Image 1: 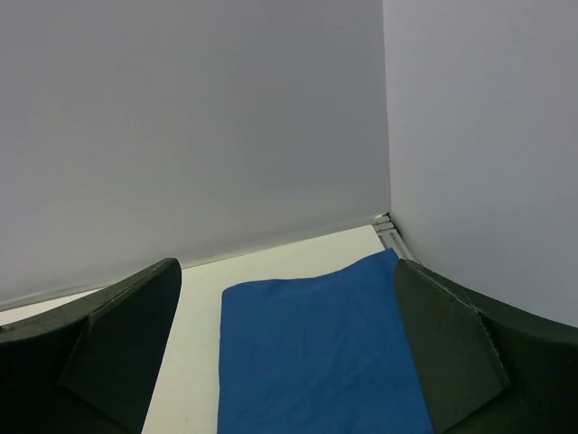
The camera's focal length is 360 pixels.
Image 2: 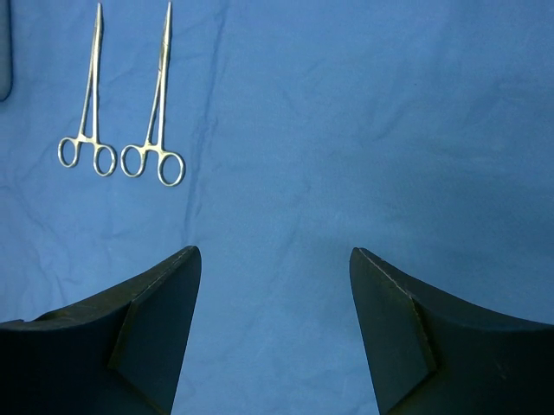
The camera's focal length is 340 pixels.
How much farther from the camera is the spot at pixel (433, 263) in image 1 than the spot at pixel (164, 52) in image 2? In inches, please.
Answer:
17.5 inches
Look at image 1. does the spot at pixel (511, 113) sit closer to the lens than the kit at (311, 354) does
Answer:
Yes
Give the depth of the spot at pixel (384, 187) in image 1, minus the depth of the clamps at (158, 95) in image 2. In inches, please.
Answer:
23.8 inches
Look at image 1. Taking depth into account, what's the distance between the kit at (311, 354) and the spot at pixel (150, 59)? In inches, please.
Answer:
Approx. 24.0 inches
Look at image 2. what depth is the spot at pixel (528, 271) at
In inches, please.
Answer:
Approx. 8.7 inches
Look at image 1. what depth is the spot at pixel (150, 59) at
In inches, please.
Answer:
Approx. 26.2 inches
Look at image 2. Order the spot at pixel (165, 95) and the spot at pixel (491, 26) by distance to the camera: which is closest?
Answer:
The spot at pixel (491, 26)
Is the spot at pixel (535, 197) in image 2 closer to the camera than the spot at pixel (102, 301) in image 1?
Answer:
No
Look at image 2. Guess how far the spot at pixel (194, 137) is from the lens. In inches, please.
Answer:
Approx. 11.7 inches
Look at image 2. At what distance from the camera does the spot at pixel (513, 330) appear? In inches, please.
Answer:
Approx. 1.8 inches
